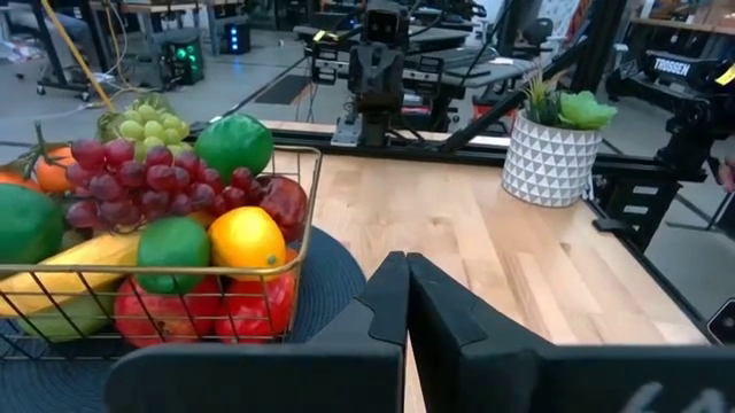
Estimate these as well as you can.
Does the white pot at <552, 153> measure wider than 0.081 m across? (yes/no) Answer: yes
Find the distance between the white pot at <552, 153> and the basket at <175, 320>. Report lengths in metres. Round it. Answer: around 0.53 m
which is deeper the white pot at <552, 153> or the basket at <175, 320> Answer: the white pot
